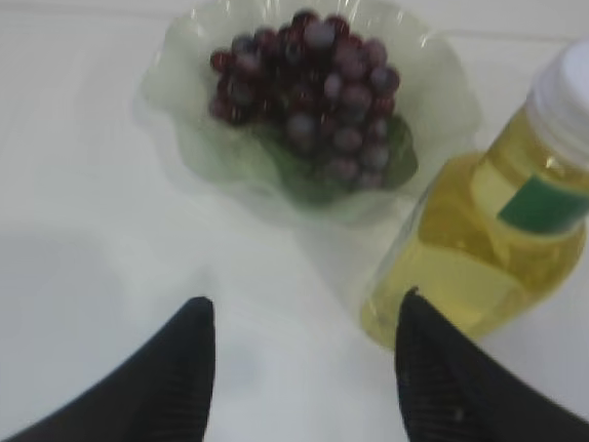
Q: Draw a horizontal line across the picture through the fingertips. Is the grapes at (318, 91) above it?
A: Yes.
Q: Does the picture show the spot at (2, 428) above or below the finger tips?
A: Below.
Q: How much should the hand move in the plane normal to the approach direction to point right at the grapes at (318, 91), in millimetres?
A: 10 millimetres right and 21 millimetres up.
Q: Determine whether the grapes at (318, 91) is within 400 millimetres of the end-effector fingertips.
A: Yes.
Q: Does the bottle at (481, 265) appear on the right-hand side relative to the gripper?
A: Yes.
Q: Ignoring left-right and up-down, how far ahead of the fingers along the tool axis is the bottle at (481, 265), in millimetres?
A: Approximately 67 millimetres.
